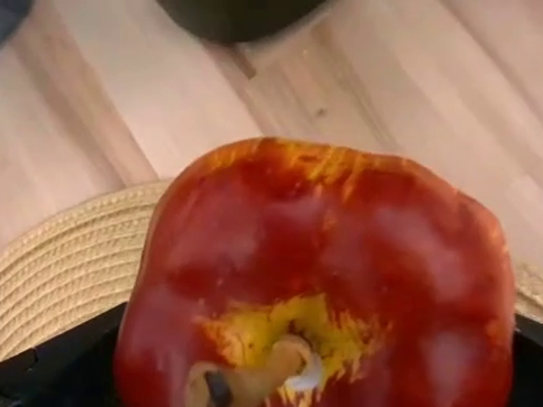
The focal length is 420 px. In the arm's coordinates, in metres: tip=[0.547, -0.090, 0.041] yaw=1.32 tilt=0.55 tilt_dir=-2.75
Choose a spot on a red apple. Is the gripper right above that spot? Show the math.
Red apple: pixel (334, 287)
Going straight down, the gripper lands at: (305, 309)
Gap right in the picture ≈ 0.016 m
Gap up in the picture ≈ 0.008 m
Picture right, in the arm's axes = (cos(yaw), sin(yaw)) = (cos(1.32), sin(1.32)) = (0.248, 0.969)
Picture up, in the arm's axes = (-sin(yaw), cos(yaw)) = (-0.969, 0.248)
Move = gap right × picture right + gap up × picture up = 0.016 × (0.248, 0.969) + 0.008 × (-0.969, 0.248) = (-0.004, 0.017) m
Target = tip + move = (0.547, -0.090) + (-0.004, 0.017) = (0.543, -0.073) m
Length of the move = √((-0.004)² + 0.017²) = 0.017 m
Lined up (within 0.02 m)? 0.017 < 0.02, so yes
